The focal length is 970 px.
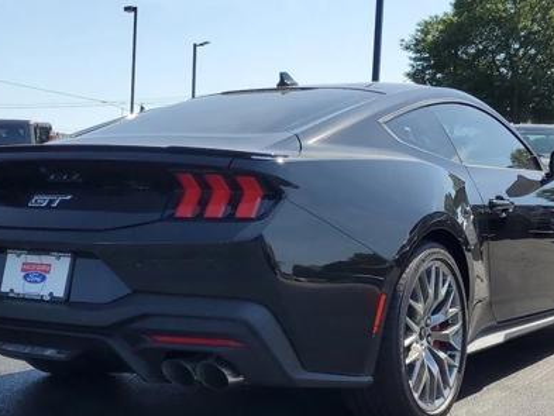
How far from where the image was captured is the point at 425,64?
5099 centimetres

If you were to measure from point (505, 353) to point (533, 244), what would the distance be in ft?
3.40

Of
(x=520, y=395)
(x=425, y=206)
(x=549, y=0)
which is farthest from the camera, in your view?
(x=549, y=0)

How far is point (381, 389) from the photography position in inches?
148

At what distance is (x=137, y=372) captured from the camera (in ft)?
11.1

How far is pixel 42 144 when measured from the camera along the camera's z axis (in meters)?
3.71

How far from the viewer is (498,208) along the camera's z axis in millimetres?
4622

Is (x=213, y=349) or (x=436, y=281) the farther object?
(x=436, y=281)

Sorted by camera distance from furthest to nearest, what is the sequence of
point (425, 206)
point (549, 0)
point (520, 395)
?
point (549, 0) → point (520, 395) → point (425, 206)

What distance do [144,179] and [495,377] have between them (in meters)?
2.53

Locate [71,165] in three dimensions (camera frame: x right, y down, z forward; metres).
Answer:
(-0.76, -0.16, 3.57)

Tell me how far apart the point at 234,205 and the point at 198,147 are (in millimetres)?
279

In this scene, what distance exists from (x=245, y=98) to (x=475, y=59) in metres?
46.5

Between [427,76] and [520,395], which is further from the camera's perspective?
[427,76]

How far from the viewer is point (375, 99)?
4.35 meters

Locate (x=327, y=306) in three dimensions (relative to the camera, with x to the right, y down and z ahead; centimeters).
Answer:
(18, 35, 344)

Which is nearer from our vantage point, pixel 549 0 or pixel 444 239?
pixel 444 239

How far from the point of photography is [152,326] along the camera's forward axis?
10.8ft

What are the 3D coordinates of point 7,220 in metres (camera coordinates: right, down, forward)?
(-1.01, 0.05, 3.62)

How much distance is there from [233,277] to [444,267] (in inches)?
47.5

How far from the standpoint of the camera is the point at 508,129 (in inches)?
208

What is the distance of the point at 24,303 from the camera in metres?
3.49

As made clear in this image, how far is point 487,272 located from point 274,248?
5.19 feet
